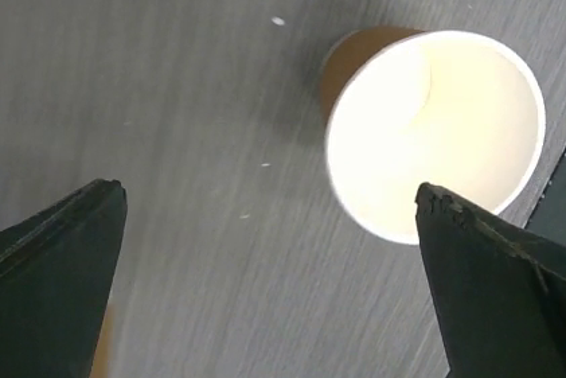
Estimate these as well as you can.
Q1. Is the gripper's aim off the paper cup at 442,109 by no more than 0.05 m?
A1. No

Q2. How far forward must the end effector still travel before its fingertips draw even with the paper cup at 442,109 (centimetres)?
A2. 9.3 cm

